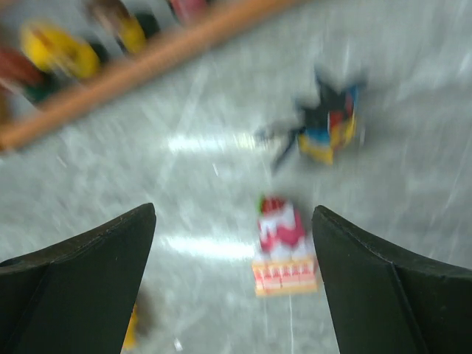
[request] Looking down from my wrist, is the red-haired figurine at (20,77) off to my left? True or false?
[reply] true
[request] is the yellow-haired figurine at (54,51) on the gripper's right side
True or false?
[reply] false
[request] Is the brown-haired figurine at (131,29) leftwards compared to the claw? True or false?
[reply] true
